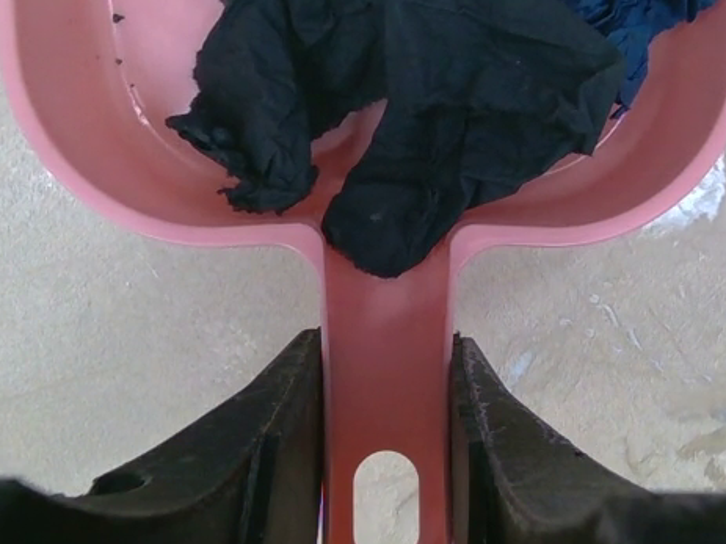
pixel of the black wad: column 408, row 91
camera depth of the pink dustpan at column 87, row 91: 5.5 inches
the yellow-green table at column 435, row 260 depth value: No yellow-green table visible
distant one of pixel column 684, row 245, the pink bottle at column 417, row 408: Not in this picture
